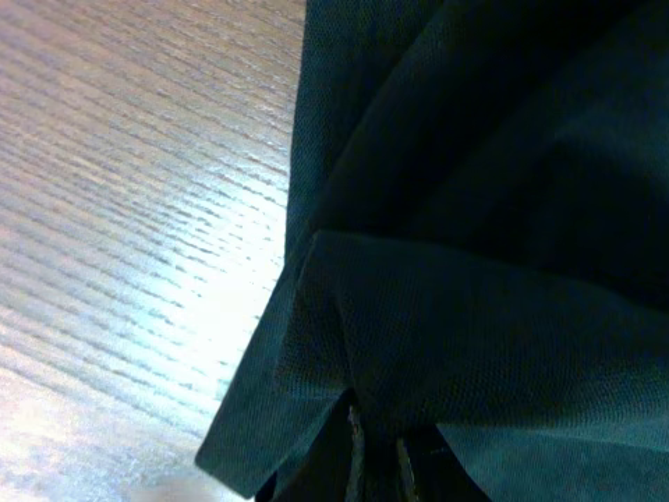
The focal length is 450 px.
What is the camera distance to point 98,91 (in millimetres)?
134

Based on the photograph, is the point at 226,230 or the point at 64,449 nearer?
the point at 226,230

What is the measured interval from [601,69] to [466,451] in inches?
4.76

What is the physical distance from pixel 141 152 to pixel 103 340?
0.064m

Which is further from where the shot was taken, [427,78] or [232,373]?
[232,373]

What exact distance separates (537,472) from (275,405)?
92 millimetres

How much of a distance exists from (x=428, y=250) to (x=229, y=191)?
62 mm

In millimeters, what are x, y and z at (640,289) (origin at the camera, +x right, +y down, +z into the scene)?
(95, 12, 131)

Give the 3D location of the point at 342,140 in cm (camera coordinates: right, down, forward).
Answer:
(0.2, -3.1, 12.8)

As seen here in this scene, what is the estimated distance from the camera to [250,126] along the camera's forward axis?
0.134 metres

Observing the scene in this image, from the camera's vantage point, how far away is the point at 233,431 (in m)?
0.156

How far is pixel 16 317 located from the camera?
156mm

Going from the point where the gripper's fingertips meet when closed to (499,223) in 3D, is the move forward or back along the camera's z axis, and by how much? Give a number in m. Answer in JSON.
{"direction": "forward", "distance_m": 0.036}

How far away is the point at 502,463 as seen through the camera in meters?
0.146

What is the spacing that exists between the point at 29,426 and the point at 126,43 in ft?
0.439

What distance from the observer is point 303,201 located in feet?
0.445

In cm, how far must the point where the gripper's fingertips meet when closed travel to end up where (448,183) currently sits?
6.8

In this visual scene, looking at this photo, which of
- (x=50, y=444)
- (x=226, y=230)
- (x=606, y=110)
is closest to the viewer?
(x=606, y=110)

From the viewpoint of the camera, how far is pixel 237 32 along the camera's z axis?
127 millimetres

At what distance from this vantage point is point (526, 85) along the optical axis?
0.390 ft

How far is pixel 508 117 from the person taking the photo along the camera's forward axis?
0.399 ft

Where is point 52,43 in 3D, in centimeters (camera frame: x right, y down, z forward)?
(-7.7, -5.7, 13.1)

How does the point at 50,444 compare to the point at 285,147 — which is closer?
the point at 285,147

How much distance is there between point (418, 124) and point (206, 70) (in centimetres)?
6.1

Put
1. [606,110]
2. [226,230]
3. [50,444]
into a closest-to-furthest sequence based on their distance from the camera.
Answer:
[606,110], [226,230], [50,444]

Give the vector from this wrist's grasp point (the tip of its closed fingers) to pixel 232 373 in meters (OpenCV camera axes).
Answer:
(-0.043, 0.008, 0.063)

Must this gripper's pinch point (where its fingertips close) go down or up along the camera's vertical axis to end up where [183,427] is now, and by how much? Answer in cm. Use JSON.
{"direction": "down", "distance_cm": 2.8}
